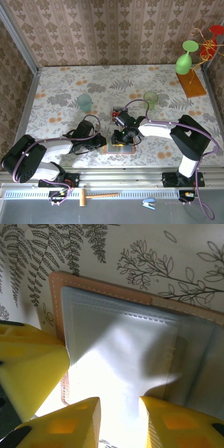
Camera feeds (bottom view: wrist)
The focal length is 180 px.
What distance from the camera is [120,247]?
0.246 ft

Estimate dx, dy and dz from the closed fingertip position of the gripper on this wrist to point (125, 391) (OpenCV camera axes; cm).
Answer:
(0.3, -0.4, 0.9)

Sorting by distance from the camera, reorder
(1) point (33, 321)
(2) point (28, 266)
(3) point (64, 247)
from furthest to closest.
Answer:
(1) point (33, 321) > (2) point (28, 266) > (3) point (64, 247)

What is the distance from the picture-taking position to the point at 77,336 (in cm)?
10.3

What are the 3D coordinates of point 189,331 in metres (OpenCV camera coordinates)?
(0.030, -0.002, 0.069)

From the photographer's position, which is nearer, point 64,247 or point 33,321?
point 64,247

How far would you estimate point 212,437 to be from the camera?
0.178 feet

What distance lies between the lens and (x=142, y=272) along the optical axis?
74 mm

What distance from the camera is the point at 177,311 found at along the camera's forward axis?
7.1 cm

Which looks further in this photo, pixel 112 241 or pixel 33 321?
pixel 33 321

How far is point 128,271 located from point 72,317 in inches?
1.57

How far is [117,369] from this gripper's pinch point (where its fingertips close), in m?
0.019

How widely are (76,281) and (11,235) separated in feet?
0.176

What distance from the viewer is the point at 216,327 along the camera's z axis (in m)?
0.065

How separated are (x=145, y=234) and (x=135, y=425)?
4.06 inches

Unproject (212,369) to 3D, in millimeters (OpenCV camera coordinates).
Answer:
(40, 13, 71)

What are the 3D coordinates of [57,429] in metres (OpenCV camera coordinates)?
(-0.020, 0.034, 0.067)

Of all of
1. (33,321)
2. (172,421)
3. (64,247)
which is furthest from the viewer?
(33,321)

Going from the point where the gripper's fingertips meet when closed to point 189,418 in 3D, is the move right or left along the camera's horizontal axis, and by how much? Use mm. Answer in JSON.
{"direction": "right", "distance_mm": 24}

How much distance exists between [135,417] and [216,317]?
7.4 centimetres

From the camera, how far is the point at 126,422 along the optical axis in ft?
0.376

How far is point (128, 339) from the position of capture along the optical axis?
85 millimetres

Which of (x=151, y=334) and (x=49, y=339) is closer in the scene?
(x=151, y=334)

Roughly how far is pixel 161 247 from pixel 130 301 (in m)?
0.025

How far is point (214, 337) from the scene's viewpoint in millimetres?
66

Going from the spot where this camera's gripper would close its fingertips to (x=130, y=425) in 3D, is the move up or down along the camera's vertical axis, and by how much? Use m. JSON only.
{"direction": "down", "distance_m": 0.021}
